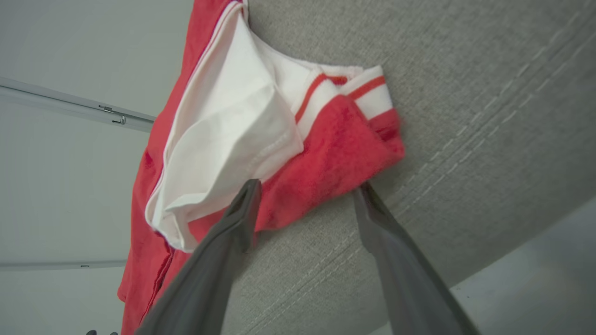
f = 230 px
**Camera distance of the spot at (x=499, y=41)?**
7.1 cm.

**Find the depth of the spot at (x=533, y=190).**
7.7 cm.

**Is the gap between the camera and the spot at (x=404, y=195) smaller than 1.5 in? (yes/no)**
No.

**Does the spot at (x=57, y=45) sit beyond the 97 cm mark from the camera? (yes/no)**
No.

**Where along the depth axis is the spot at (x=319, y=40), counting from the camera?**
11.2 cm.

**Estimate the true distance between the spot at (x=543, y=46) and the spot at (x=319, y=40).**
8.3 cm.

